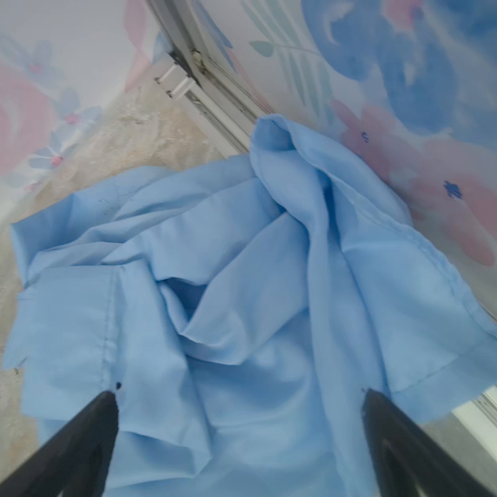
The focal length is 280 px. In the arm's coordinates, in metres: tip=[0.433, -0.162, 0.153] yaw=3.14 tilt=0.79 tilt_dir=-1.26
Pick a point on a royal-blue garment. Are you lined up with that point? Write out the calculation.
Royal-blue garment: pixel (238, 290)
Spot straight below the gripper: (283, 370)
Error right in the image: about -0.022 m
Error up in the image: about 0.046 m
Image right, in the arm's axes = (cos(yaw), sin(yaw)) = (cos(3.14), sin(3.14)) = (-1.000, 0.002)
Image up, in the arm's axes = (-sin(yaw), cos(yaw)) = (-0.002, -1.000)
Move = error right * image right + error up * image up = -0.022 * (-1.000, 0.002) + 0.046 * (-0.002, -1.000) = (0.022, -0.046) m
Goal = tip + move = (0.433, -0.162) + (0.022, -0.046) = (0.455, -0.208) m
Distance to move = sqrt(0.022^2 + (-0.046)^2) = 0.051 m
Lined up (within 0.02 m)? 0.051 >= 0.02, so no
